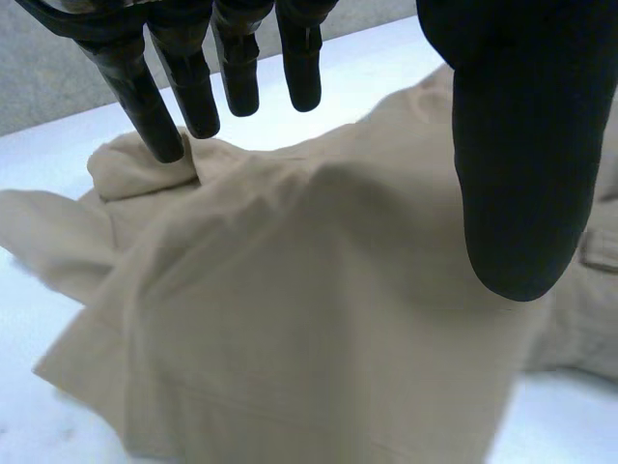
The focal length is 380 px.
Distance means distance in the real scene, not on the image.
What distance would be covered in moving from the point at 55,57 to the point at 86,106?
7.9 centimetres

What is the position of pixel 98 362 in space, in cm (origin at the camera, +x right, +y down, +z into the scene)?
(-11.6, 7.0, 20.6)

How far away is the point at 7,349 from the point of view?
0.234m

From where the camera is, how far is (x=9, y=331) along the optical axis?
24.7 centimetres

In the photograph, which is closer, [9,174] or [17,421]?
[17,421]

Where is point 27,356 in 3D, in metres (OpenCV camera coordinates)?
(-0.170, 0.073, 0.227)

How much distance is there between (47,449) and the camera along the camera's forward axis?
17.9 cm

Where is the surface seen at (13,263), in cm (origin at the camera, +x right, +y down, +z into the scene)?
(-24.3, 2.3, 30.8)

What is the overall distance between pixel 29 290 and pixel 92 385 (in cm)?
12.6

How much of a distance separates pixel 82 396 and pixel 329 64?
0.562 meters

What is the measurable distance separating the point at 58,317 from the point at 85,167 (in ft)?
0.849

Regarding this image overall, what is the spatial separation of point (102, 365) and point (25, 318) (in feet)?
0.310

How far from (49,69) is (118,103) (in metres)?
0.102

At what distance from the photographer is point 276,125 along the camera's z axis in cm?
44.6

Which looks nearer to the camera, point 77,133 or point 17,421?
point 17,421

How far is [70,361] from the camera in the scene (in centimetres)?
20.9

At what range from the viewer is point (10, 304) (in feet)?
0.878

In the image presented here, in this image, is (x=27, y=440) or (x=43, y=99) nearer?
(x=27, y=440)

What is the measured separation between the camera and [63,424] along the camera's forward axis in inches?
7.39

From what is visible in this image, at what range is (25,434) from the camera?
18.7 cm

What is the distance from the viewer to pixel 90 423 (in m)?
0.186
